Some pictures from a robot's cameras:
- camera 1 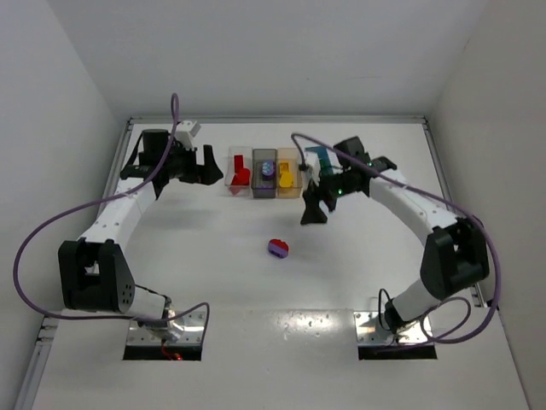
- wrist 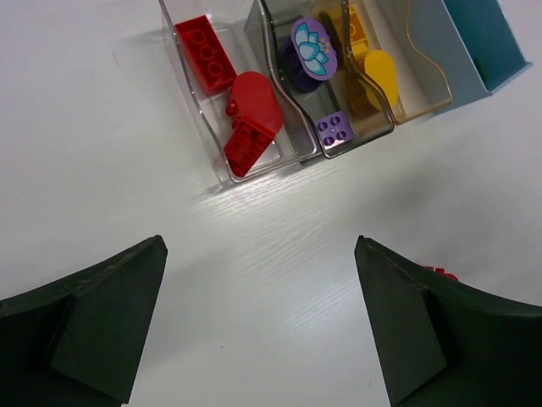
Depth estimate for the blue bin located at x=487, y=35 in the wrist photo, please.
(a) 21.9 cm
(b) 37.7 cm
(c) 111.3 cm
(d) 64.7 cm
(b) 37.7 cm
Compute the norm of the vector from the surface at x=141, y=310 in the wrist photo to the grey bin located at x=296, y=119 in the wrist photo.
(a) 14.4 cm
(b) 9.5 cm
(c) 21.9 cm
(c) 21.9 cm
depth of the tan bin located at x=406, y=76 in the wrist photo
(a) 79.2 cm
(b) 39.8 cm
(b) 39.8 cm
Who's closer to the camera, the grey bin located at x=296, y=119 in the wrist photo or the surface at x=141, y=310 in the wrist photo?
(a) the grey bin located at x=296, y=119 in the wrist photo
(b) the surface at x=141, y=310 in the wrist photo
(b) the surface at x=141, y=310 in the wrist photo
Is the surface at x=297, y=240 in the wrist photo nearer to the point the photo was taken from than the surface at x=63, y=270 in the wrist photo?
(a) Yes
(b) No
(b) No
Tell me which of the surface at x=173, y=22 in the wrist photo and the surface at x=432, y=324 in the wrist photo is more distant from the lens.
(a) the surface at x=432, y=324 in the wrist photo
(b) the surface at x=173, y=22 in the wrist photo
(b) the surface at x=173, y=22 in the wrist photo
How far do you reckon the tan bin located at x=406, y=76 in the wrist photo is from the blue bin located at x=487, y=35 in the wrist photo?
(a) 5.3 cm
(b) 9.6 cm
(b) 9.6 cm
